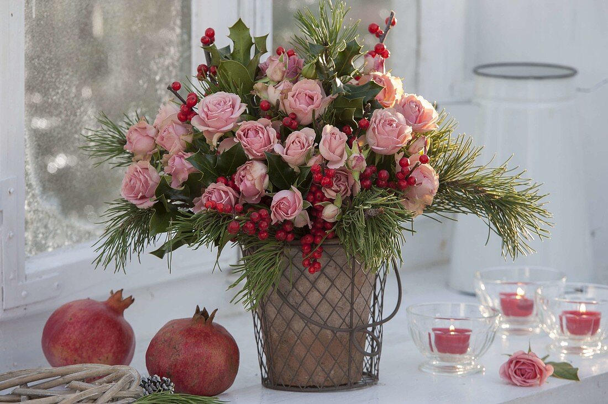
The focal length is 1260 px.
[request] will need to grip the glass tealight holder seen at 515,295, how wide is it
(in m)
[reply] 0.09 m
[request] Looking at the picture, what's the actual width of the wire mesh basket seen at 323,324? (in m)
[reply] 0.13 m
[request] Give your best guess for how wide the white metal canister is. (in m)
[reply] 0.17 m
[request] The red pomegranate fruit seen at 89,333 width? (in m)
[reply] 0.08 m
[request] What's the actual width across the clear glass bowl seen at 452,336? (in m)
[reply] 0.08 m
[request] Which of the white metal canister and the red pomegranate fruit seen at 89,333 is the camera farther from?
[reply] the white metal canister
